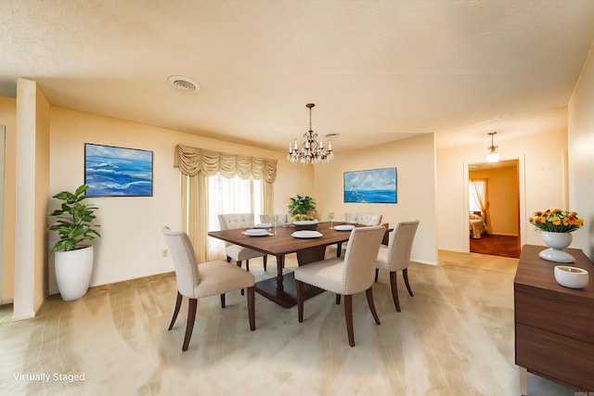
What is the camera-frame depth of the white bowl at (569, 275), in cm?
112.5
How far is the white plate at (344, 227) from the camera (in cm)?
280.1
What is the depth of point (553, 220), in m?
1.550
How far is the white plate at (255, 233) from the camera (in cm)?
245.0
